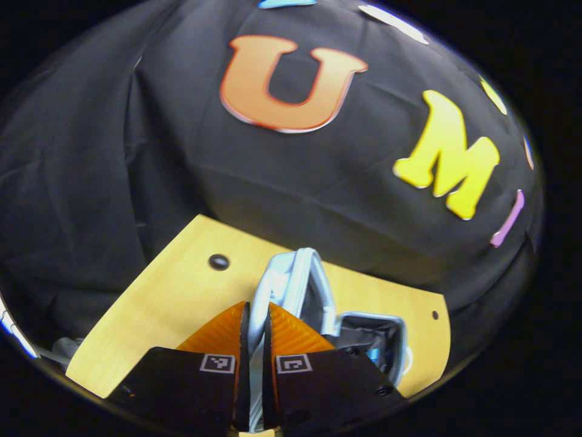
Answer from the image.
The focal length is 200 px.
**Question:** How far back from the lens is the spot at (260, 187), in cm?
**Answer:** 43.7 cm

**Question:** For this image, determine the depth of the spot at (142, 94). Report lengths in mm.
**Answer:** 275 mm

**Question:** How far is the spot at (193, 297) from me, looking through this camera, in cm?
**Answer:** 31.1 cm

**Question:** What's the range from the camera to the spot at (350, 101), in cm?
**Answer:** 30.3 cm

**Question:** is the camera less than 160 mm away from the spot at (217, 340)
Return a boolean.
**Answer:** true

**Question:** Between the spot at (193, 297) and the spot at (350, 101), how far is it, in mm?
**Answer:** 541 mm

